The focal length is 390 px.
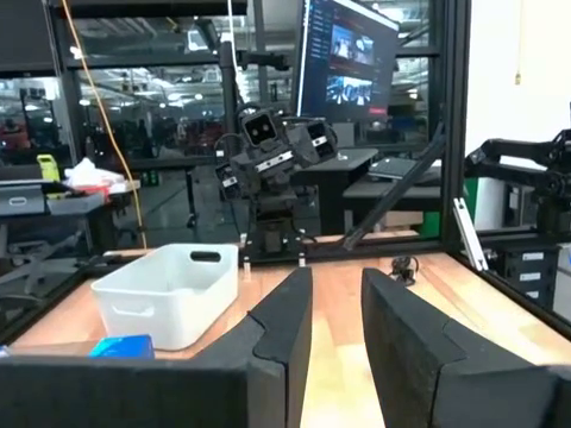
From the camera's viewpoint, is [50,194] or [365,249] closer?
[365,249]

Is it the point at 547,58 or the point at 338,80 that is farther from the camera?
the point at 547,58

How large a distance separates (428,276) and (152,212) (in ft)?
10.21

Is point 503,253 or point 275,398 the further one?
point 503,253

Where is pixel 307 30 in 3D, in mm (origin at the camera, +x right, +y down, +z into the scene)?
(58, -480, 1006)

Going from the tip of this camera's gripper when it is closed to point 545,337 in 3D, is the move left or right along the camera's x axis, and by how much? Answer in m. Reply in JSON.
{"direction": "right", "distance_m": 0.318}

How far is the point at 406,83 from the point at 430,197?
2534 mm

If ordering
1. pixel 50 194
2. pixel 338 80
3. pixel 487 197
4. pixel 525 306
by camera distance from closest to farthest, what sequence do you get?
pixel 525 306, pixel 338 80, pixel 50 194, pixel 487 197

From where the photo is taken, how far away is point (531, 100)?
246.7 centimetres

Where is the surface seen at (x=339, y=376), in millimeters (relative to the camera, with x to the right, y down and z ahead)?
(61, 183, 428)

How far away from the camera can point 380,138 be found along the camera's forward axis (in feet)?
11.19

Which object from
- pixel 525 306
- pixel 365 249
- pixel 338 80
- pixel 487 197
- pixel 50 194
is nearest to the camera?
pixel 525 306

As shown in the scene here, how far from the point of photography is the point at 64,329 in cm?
56.7

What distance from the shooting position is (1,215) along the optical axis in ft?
5.81

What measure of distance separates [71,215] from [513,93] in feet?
8.87

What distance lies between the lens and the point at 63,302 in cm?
66.1

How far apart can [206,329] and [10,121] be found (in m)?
3.42

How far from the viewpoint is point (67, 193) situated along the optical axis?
6.406 feet

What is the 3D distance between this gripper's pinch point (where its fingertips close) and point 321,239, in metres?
0.81

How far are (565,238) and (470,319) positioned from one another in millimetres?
492

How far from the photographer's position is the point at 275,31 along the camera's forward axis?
3.13 m

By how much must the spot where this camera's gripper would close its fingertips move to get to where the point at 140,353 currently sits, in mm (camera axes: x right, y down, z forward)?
(-156, 117, 272)

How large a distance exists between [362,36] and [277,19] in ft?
6.94

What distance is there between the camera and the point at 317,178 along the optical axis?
122.0 cm

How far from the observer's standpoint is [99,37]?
3.17 meters

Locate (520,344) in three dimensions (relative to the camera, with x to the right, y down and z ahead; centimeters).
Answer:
(29.3, 16.3, 46.3)

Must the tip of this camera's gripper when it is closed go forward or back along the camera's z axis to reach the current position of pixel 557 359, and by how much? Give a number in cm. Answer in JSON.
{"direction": "forward", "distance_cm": 32.0}
